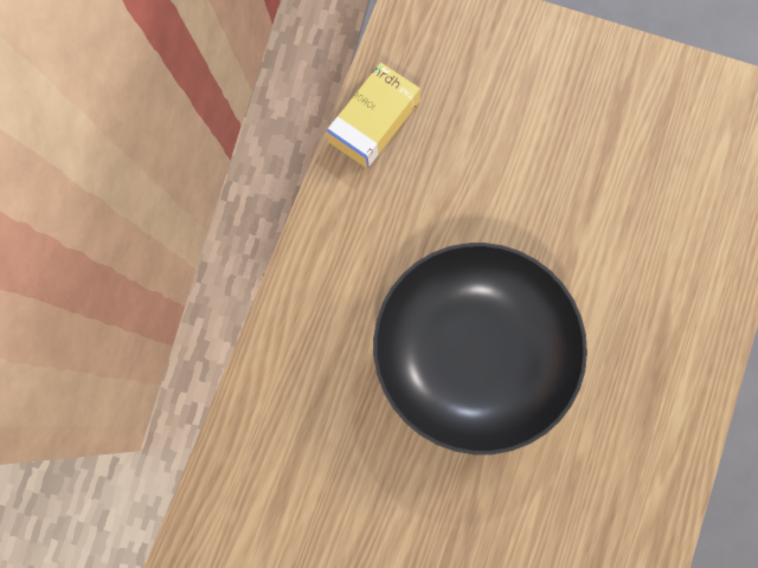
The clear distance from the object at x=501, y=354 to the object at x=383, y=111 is 105 millimetres.
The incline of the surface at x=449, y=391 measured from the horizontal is 4°.
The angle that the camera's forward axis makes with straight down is 12°.
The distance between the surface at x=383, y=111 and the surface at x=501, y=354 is 230 millimetres.
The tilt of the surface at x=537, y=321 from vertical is 57°.
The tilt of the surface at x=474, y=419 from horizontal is 32°.
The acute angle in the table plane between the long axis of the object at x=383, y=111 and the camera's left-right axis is 53°.
